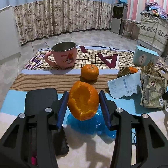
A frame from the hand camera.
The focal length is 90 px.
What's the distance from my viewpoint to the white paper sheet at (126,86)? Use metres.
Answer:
Somewhere near 0.208 metres.
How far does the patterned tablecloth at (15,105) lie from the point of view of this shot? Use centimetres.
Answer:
Roughly 16.5 centimetres from the viewpoint.
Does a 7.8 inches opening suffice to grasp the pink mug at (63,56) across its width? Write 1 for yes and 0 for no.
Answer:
1
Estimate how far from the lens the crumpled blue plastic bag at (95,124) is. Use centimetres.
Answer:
Approximately 12.6 centimetres.
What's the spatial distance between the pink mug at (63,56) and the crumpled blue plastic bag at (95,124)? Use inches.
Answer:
Approximately 7.6 inches.
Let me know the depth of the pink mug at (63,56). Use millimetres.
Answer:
About 251 millimetres.
